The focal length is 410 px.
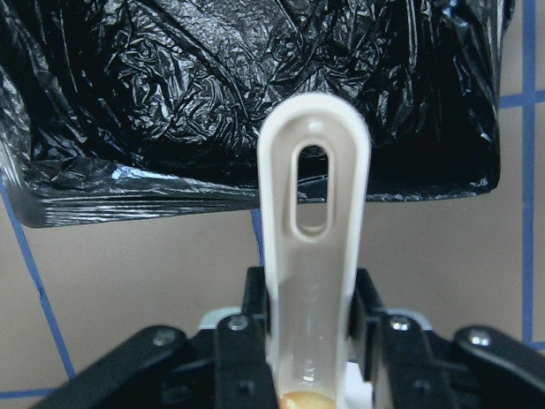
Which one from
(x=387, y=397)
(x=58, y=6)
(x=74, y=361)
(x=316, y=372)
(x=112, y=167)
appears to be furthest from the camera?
(x=74, y=361)

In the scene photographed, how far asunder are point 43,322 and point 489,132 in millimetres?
445

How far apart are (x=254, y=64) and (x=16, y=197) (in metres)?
0.198

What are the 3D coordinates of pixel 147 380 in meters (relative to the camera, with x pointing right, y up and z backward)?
(-0.029, -0.040, -0.093)

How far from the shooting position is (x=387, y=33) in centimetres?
30.7

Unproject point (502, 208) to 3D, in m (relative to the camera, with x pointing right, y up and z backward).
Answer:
(0.196, -0.004, -0.346)

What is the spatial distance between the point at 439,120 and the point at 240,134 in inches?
6.17

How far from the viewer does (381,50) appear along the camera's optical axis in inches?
12.28

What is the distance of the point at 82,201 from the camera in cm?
27.5

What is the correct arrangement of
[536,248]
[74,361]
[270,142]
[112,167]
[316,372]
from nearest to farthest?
[270,142] < [316,372] < [112,167] < [536,248] < [74,361]

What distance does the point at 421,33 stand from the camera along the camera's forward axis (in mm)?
300

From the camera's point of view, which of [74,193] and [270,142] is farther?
[74,193]

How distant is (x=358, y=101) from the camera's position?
32.6 centimetres

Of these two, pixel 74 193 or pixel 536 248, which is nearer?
pixel 74 193

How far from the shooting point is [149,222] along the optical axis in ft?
1.272

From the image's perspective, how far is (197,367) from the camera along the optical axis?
4.06 inches

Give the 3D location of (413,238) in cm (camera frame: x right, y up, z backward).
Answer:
(12.3, -2.9, -35.6)

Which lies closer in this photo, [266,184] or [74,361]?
[266,184]

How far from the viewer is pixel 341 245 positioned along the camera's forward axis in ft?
0.465

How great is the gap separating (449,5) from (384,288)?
9.17 inches

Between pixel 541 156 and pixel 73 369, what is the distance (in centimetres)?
49.1

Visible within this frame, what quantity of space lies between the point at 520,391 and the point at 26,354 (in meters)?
0.485

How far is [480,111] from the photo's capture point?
0.258 m
